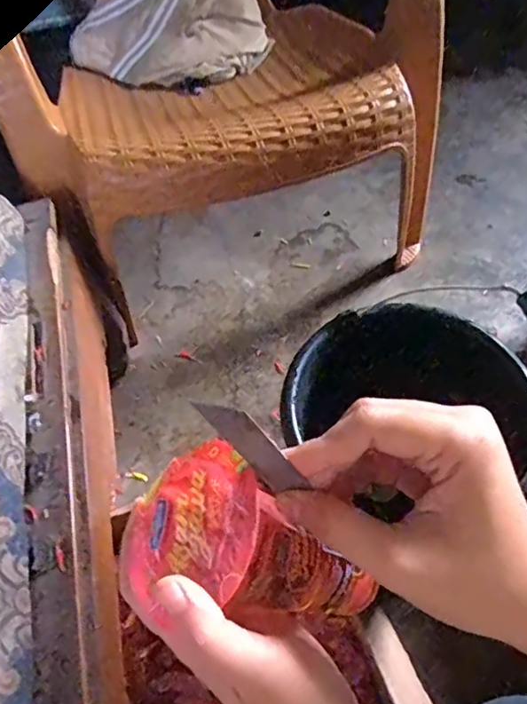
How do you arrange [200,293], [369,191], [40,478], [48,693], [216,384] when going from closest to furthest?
[48,693] < [40,478] < [216,384] < [200,293] < [369,191]

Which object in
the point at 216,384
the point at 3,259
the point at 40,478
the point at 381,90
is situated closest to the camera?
the point at 40,478

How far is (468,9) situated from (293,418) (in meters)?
1.034

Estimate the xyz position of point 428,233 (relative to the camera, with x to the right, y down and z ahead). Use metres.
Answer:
(0.300, -0.210, 1.029)

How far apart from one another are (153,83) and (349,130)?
33.4cm

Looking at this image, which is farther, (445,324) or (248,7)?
(248,7)

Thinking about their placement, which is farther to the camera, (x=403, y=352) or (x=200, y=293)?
(x=200, y=293)

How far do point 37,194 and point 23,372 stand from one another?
30.4 centimetres

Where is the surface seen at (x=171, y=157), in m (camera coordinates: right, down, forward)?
(-0.106, -0.224, 0.685)

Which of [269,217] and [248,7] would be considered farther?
[269,217]

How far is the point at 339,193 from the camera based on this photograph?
1.098 metres

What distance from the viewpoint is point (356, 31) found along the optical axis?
2.796 ft

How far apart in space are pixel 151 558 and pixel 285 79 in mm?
794

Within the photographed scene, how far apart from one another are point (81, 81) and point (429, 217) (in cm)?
60.9

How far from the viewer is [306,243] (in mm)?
1045

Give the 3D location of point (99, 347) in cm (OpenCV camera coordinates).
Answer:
(-20.2, -0.4, 70.9)

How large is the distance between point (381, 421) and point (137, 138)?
2.047 feet

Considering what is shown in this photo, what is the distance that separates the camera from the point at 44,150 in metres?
0.733

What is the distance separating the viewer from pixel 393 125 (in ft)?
2.395

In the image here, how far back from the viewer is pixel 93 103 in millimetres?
805

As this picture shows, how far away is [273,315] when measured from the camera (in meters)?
0.956

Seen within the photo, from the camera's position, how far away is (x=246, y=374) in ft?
2.911

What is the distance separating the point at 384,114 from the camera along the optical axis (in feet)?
2.383
